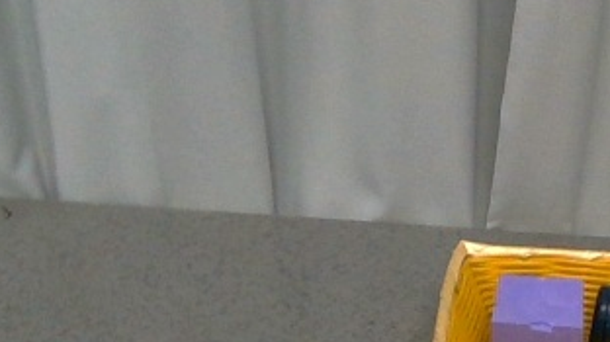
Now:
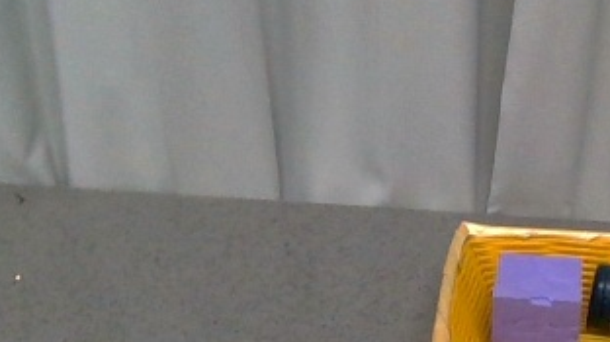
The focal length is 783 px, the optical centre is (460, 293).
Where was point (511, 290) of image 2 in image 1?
[510, 314]
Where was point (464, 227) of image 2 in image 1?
[462, 246]
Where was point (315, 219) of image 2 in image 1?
[310, 234]
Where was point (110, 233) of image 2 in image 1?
[99, 249]
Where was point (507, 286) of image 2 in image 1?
[506, 310]
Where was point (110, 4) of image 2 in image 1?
[99, 14]
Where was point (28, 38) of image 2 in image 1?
[15, 48]
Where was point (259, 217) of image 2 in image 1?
[252, 232]
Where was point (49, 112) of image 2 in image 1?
[37, 123]
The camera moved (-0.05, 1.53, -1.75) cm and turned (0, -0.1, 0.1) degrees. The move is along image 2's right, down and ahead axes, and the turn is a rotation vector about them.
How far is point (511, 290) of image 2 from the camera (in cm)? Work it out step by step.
Same point in image 1: (510, 314)
Lens distortion: small
Without the rotation = (510, 314) rotated by (0, 0.1, -0.1) degrees = (511, 314)
Shift in y = 314 - 290 = 24 px
Pixels from centre = 314 - 293 = 21 px
Depth = (focal length · move down - pixels from centre · move ahead) / shift = (783 · 1.53 - 21 · (-1.75)) / 24 = (1197.99 - (-36.75)) / 24 = 1234.74 / 24 = 51.4 cm
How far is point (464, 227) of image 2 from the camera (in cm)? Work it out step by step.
Same point in image 1: (462, 246)
Lens distortion: small
Without the rotation = (462, 246) rotated by (0, 0.1, -0.1) degrees = (463, 246)
Shift in y = 246 - 227 = 19 px
Pixels from centre = 246 - 293 = -47 px
Depth = (focal length · move down - pixels from centre · move ahead) / shift = (783 · 1.53 - (-47) · (-1.75)) / 19 = (1197.99 - 82.25) / 19 = 1115.74 / 19 = 58.7 cm
